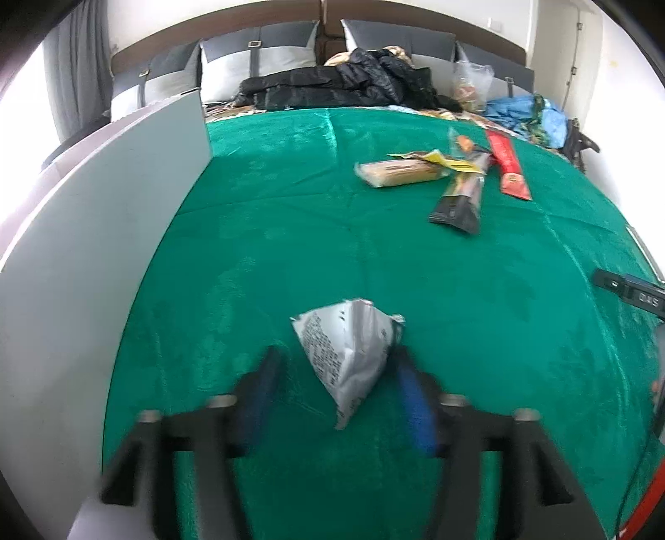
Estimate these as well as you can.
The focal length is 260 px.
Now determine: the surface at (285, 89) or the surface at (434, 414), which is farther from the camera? The surface at (285, 89).
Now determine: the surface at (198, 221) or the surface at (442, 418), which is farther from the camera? The surface at (198, 221).
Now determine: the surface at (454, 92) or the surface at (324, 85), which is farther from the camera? The surface at (454, 92).
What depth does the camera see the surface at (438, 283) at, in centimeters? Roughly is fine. 16 cm or so.
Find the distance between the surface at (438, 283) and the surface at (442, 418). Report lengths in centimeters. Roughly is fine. That's roughly 11 cm.
